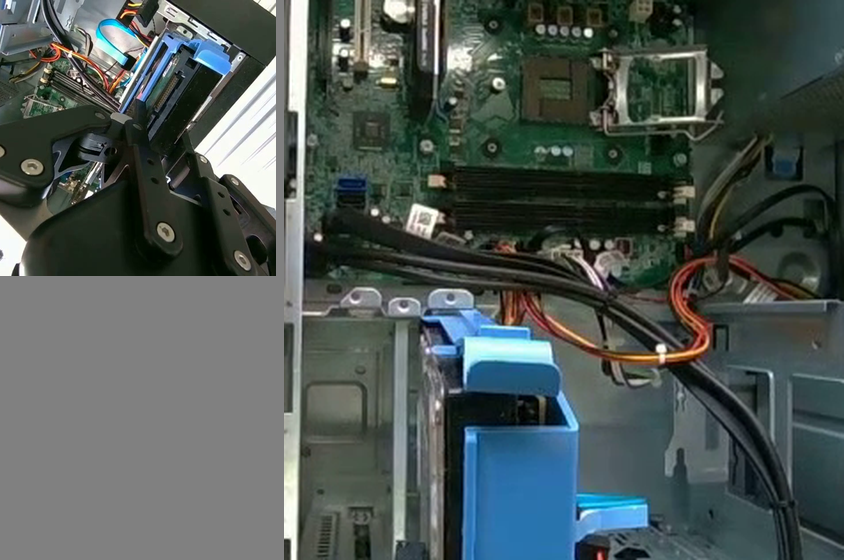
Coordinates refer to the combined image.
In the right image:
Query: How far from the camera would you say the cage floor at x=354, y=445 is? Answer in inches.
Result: Approximately 16 in
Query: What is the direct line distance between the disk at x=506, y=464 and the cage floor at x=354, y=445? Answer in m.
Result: Approximately 0.30 m
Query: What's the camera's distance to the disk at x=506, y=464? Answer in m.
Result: Approximately 0.12 m
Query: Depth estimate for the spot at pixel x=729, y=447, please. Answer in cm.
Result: Approximately 40 cm
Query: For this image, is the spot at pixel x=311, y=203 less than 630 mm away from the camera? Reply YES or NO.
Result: YES
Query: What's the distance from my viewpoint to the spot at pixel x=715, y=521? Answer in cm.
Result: Approximately 41 cm
